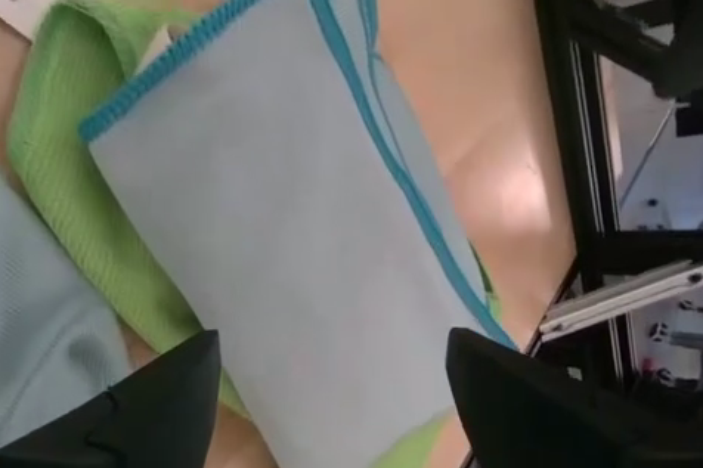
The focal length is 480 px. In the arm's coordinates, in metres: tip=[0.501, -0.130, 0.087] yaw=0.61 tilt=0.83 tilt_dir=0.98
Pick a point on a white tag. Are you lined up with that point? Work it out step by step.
White tag: at (21, 22)
Spot straight below the gripper: (171, 316)
Gap right in the picture ≈ -0.038 m
Gap up in the picture ≈ 0.089 m
Picture right, in the arm's axes = (cos(yaw), sin(yaw)) = (cos(0.61), sin(0.61)) = (0.820, 0.573)
Picture up, in the arm's axes = (-sin(yaw), cos(yaw)) = (-0.573, 0.820)
Move = gap right × picture right + gap up × picture up = -0.038 × (0.820, 0.573) + 0.089 × (-0.573, 0.820) = (-0.082, 0.051) m
Target = tip + move = (0.501, -0.130) + (-0.082, 0.051) = (0.419, -0.079) m
Length of the move = √((-0.082)² + 0.051²) = 0.097 m
Lined up (within 0.02 m)? 0.097 ≥ 0.02, so no
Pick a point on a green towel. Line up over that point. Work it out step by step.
Green towel: at (93, 34)
Spot straight below the gripper: (171, 316)
Gap right in the picture ≈ -0.020 m
Gap up in the picture ≈ 0.088 m
Picture right, in the arm's axes = (cos(yaw), sin(yaw)) = (cos(0.61), sin(0.61)) = (0.820, 0.573)
Picture up, in the arm's axes = (-sin(yaw), cos(yaw)) = (-0.573, 0.820)
Move = gap right × picture right + gap up × picture up = -0.020 × (0.820, 0.573) + 0.088 × (-0.573, 0.820) = (-0.067, 0.061) m
Target = tip + move = (0.501, -0.130) + (-0.067, 0.061) = (0.434, -0.069) m
Length of the move = √((-0.067)² + 0.061²) = 0.091 m
Lined up already (within 0.02 m)? 0.091 ≥ 0.02, so no
